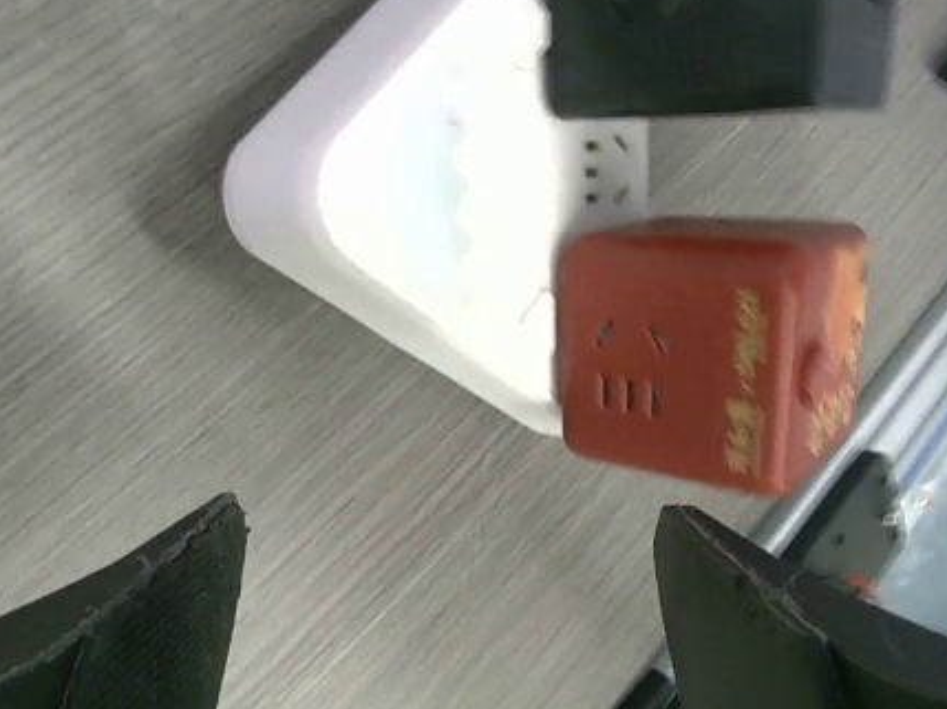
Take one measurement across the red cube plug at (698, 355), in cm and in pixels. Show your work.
True size ~ 7.1 cm
Edges: (554, 352), (859, 360)
Apparent size = sqrt((859 - 554)**2 + (360 - 352)**2) = 305 px
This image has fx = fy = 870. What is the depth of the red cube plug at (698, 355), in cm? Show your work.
Distance = focal length * true size / apparent size = 870 * 7.1 / 305 = 20.3 cm
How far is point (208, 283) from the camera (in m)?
0.195
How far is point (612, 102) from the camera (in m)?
0.185
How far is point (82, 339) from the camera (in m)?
0.181
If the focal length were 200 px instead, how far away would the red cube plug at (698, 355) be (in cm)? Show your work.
Distance = focal length * true size / apparent size = 200 * 7.1 / 305 = 4.7 cm
